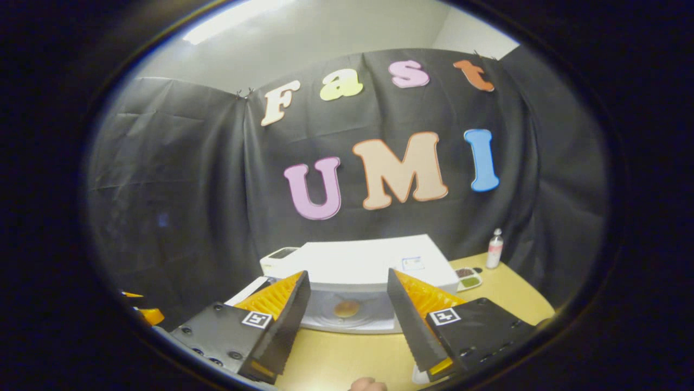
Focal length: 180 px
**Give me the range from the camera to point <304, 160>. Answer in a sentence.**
Looking through the camera, point <304, 160> is about 78.7 cm away.

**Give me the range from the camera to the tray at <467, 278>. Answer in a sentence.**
Looking through the camera, the tray at <467, 278> is about 48.0 cm away.

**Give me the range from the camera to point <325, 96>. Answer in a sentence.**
Looking through the camera, point <325, 96> is about 74.1 cm away.

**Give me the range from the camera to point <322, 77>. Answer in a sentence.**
Looking through the camera, point <322, 77> is about 73.2 cm away.

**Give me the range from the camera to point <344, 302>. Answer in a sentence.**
Looking through the camera, point <344, 302> is about 45.3 cm away.

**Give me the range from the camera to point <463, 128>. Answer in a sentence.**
Looking through the camera, point <463, 128> is about 60.7 cm away.

